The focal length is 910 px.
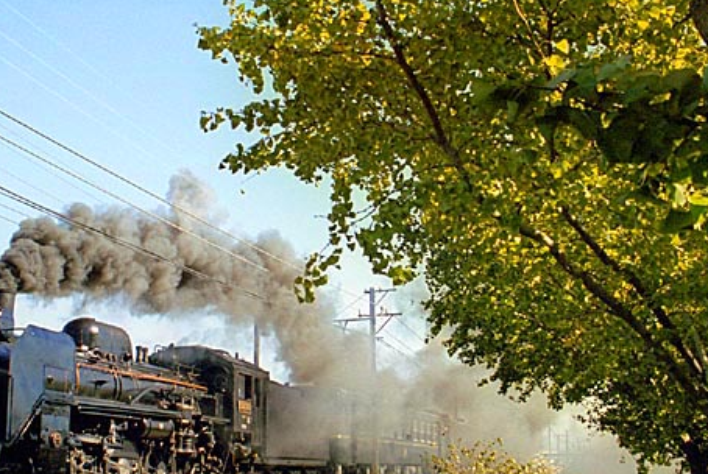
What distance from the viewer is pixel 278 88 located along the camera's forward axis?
6663 millimetres

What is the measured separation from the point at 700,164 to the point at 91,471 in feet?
58.1

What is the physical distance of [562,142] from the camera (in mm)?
6796

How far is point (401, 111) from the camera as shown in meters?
6.72

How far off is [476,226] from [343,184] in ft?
4.29

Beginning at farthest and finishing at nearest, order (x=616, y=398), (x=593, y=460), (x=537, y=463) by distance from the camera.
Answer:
(x=593, y=460) → (x=537, y=463) → (x=616, y=398)

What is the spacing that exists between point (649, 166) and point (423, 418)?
1575 inches

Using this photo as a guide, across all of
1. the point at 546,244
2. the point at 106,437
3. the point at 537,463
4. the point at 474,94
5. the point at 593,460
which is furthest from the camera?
the point at 593,460

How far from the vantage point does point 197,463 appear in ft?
74.8

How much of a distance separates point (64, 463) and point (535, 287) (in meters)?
11.5

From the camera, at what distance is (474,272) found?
9.36 metres

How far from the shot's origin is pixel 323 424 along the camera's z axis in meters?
30.3

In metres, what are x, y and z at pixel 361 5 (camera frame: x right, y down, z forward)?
(0.04, -1.52, 6.04)

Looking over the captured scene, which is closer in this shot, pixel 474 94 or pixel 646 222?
pixel 474 94

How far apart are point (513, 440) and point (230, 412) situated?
40.5m

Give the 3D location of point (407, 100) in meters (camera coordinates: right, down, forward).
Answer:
(0.39, -0.98, 6.61)

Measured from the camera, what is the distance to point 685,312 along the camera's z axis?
8.26 meters

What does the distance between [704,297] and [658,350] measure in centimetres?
93

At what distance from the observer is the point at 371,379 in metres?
37.2

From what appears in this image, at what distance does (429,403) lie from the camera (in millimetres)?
49213

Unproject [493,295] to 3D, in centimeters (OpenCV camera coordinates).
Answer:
(143, 60, 945)

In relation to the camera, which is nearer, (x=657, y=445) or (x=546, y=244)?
(x=546, y=244)
